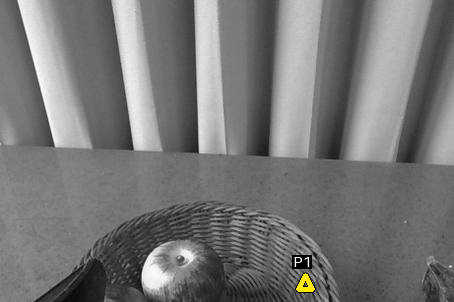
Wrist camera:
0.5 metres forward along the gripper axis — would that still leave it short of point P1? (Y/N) N
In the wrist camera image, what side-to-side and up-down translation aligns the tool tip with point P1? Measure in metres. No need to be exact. right: 0.07 metres; down: 0.18 metres
